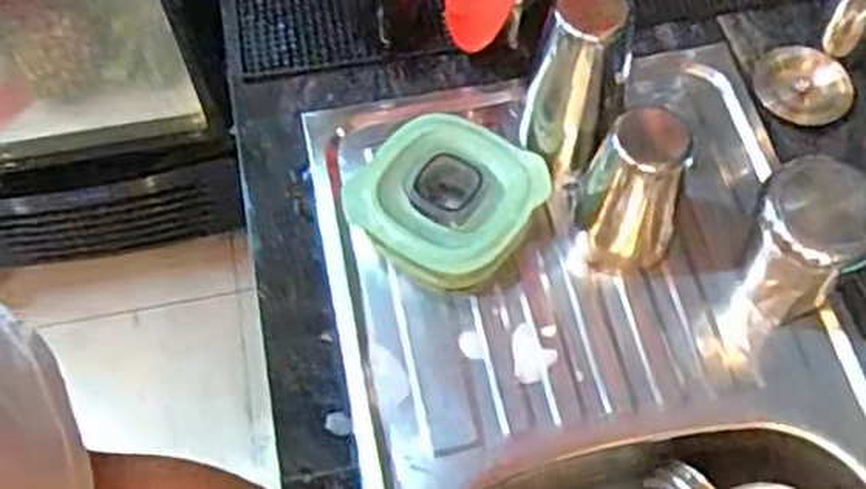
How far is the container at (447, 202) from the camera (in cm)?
73.9
